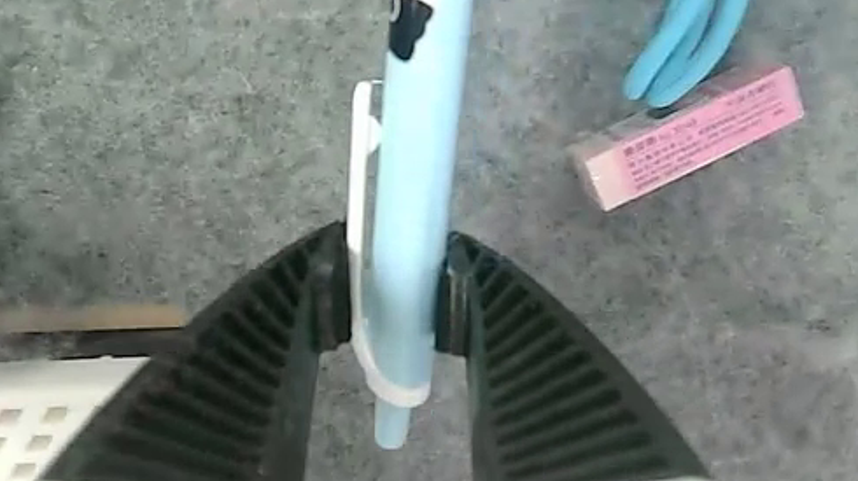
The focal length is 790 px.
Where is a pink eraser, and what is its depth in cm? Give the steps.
Pixel: (739, 107)
Edges: (584, 180), (793, 82)
Span in the image = √((793 - 584)² + (180 - 82)²) = 231 px
Physical span ≈ 6.0 cm
Depth = focal length × physical span / span in the image = 790 × 6.0 / 231 = 20.5 cm
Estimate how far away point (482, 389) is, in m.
0.098
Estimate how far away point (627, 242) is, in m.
0.224
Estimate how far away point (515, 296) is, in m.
0.114
